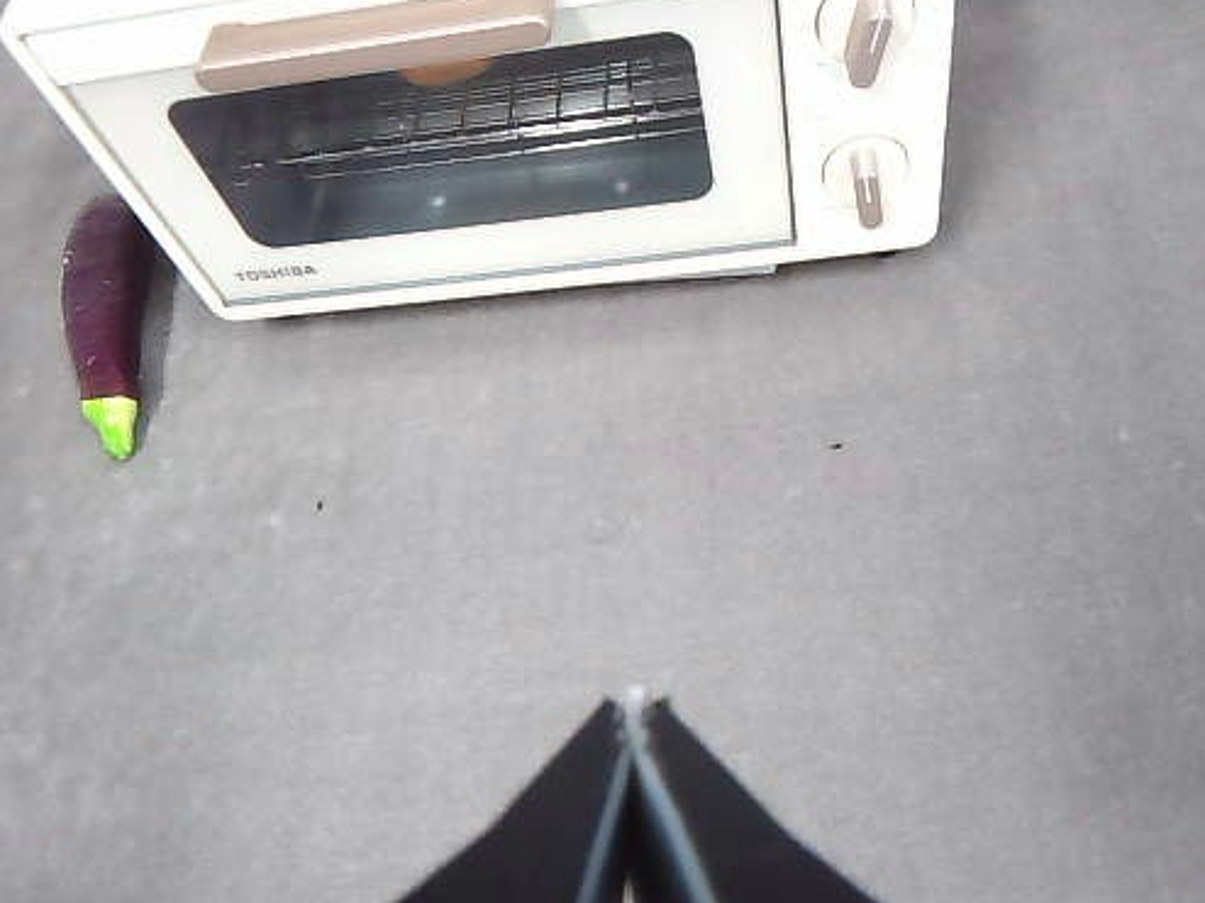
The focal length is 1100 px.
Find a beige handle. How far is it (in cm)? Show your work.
Location: (471, 25)
Opposite edges: (199, 65), (551, 11)
Span in the image = sqrt((551 - 199)^2 + (65 - 11)^2) = 356 px
Physical span ≈ 12.9 cm
Depth = focal length * physical span / span in the image = 1100 * 12.9 / 356 = 39.9 cm
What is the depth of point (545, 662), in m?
0.470
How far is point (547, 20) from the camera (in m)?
0.389
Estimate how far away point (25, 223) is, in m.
0.659
